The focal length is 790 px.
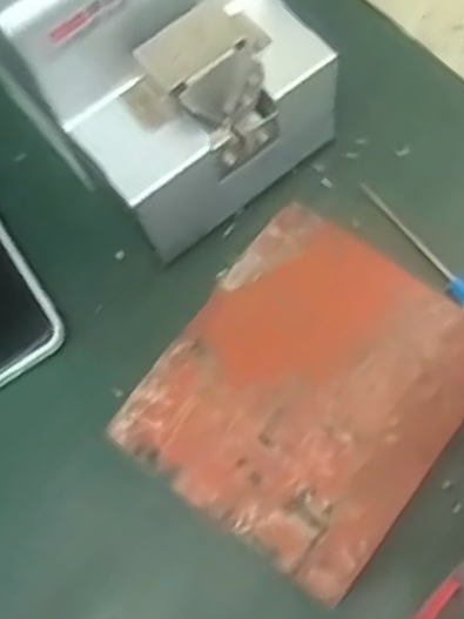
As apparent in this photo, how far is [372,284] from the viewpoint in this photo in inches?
14.64

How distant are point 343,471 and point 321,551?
0.035m

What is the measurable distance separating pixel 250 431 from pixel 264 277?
7.4 cm

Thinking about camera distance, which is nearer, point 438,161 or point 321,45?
point 321,45

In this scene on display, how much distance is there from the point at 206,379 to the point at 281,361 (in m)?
0.036

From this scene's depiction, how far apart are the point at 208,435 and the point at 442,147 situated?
20.9 cm

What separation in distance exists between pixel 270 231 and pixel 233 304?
0.042 metres

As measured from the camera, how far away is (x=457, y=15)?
1.498 ft

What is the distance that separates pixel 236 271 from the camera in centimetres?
38.3

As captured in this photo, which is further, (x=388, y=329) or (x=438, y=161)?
(x=438, y=161)

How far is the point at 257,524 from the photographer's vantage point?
0.345 m

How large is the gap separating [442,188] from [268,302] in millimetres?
128

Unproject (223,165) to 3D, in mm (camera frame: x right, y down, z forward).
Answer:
(-3, -69, 380)

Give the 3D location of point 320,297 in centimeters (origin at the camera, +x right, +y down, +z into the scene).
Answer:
(4.3, -0.6, 37.3)

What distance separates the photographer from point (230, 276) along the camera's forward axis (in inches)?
15.08

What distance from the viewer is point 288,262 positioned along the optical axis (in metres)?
0.380

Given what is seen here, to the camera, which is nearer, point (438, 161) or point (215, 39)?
point (215, 39)

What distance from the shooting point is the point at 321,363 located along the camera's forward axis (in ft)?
1.196

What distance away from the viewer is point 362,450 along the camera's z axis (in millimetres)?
348

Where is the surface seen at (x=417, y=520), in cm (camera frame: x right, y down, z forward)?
(8.9, 10.2, 37.0)

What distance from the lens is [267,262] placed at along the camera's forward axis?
1.251 feet
